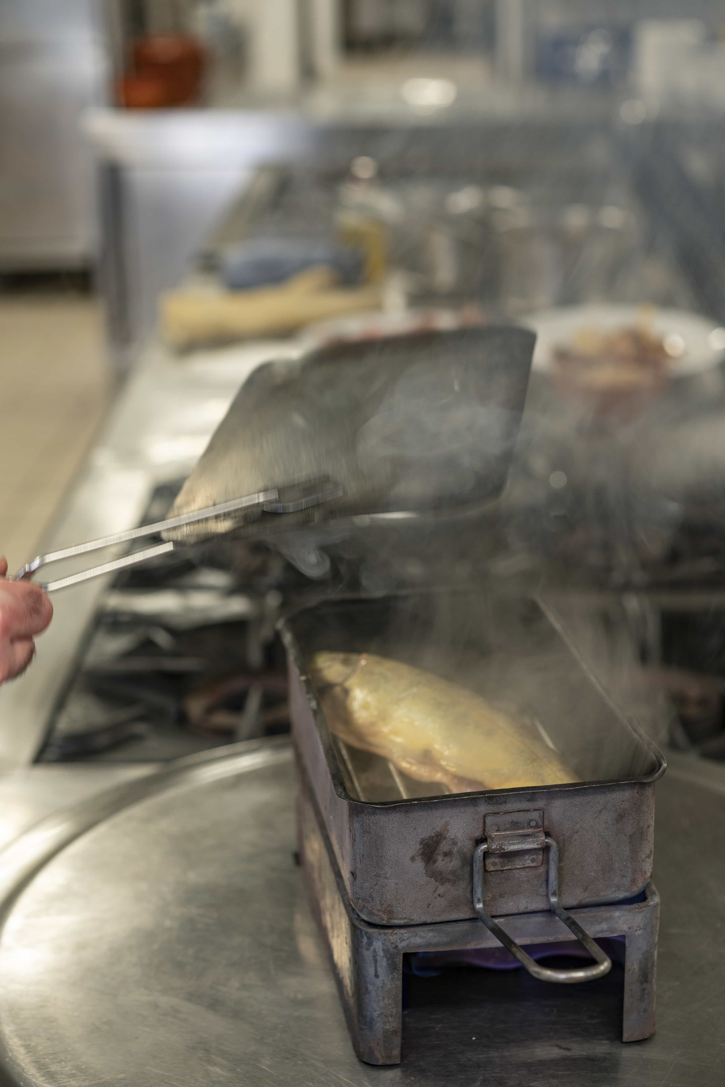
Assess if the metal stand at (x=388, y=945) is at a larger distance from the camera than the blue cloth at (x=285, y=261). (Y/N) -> N
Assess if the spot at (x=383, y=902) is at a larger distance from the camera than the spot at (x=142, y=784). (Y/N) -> N
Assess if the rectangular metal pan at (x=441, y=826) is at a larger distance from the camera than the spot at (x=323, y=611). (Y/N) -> N
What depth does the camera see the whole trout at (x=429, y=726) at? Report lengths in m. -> 1.30
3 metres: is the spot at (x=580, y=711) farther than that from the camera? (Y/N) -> N
